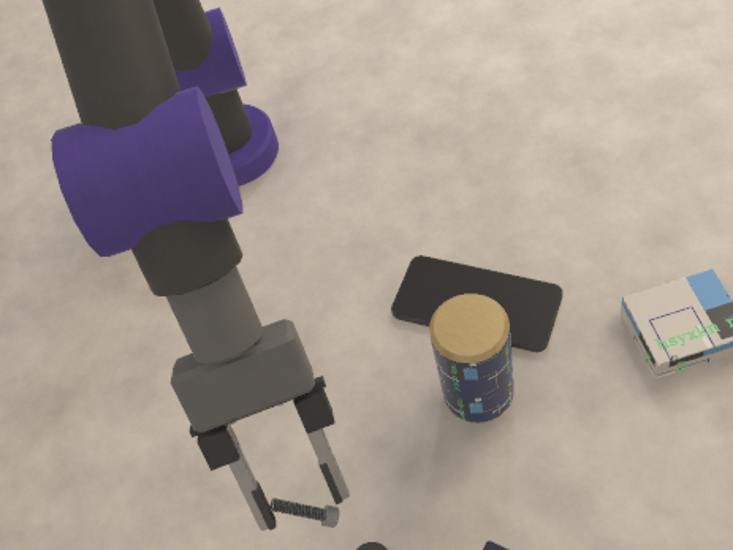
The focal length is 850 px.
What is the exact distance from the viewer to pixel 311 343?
857 millimetres

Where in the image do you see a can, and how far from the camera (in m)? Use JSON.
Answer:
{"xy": [474, 357], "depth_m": 0.678}

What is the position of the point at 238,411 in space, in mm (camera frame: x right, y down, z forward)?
(-86, 92, 579)

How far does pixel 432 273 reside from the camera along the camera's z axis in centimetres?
86.9

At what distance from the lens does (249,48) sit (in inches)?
44.57

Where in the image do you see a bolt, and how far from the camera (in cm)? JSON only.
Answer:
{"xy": [325, 515], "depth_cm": 63.2}

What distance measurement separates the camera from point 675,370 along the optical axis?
2.499 feet

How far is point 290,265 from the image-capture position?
0.92m

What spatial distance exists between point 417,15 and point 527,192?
0.33 meters

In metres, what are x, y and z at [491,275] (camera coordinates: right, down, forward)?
(0.126, 0.000, 0.855)

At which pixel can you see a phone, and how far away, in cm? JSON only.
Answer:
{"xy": [512, 290], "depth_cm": 84.0}

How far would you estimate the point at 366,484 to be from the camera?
761 millimetres

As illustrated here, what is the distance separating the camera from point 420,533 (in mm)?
727

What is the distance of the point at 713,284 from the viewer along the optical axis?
0.78 metres
